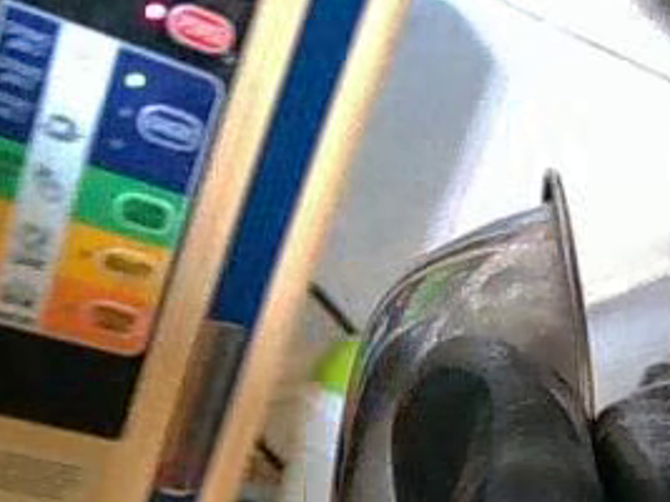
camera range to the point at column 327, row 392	442 mm
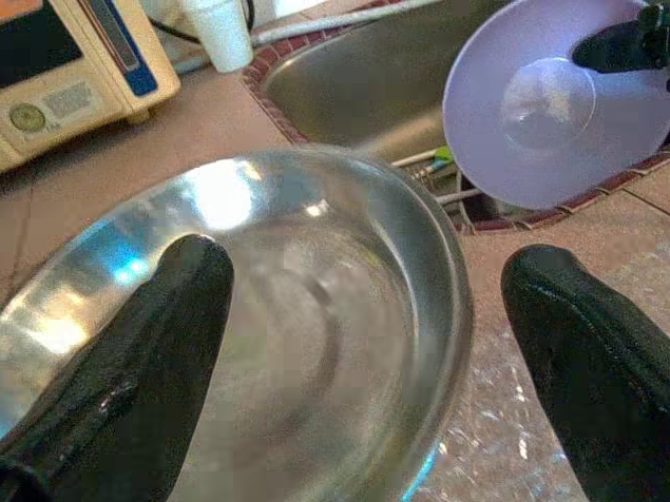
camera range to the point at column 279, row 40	404 mm
